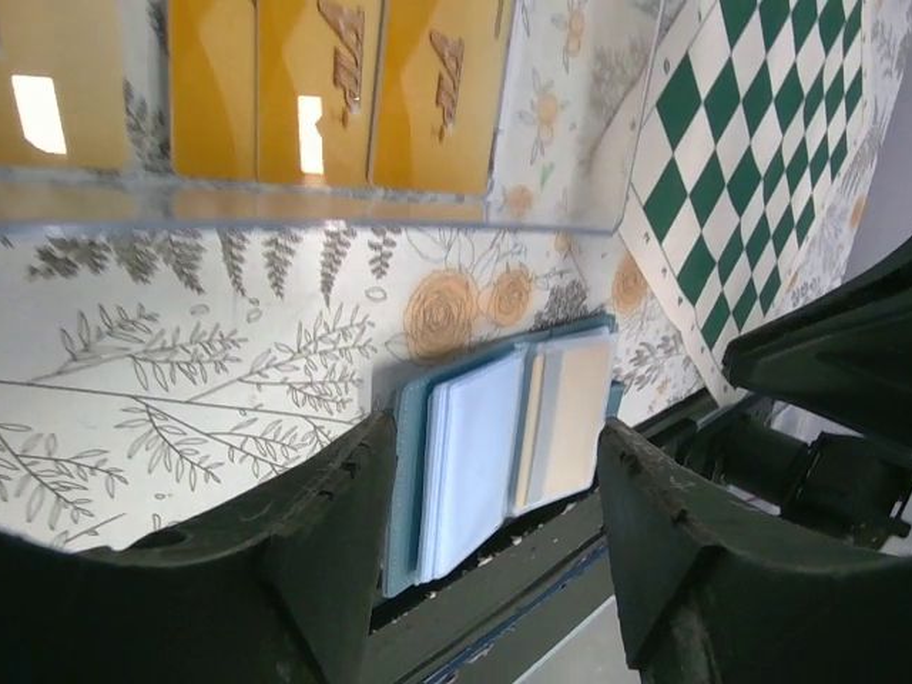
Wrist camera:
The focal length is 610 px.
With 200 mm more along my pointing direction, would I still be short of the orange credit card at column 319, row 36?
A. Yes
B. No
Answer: B. No
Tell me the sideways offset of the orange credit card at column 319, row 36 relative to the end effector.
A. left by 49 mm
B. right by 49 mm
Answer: A. left by 49 mm
